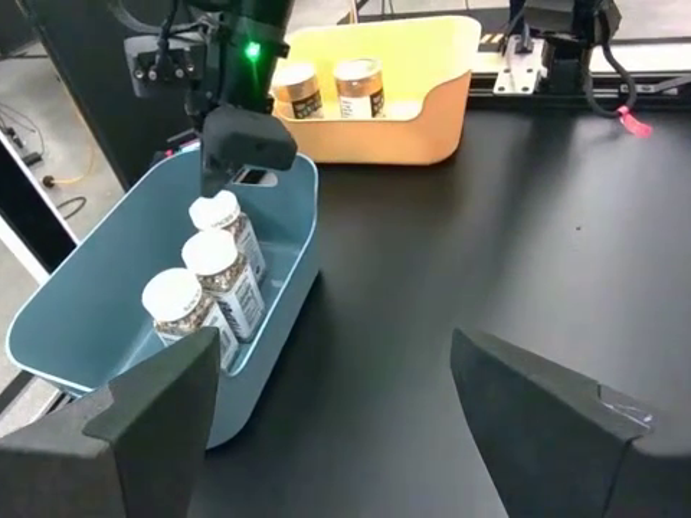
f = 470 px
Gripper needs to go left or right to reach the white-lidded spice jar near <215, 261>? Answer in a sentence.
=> For alignment with the white-lidded spice jar near <215, 261>, the direction of travel is left.
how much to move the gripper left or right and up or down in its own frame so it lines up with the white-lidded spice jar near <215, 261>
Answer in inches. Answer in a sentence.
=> The sideways and vertical offset from the gripper's axis to the white-lidded spice jar near <215, 261> is 3.0 inches to the left and 2.9 inches down.
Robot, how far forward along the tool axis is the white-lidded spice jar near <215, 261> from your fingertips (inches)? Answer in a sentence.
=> In the gripper's forward direction, the gap from the tips to the white-lidded spice jar near <215, 261> measures 10.5 inches.
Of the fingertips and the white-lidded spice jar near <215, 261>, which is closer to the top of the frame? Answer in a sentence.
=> The white-lidded spice jar near <215, 261> is nearer the top of the frame than the fingertips.
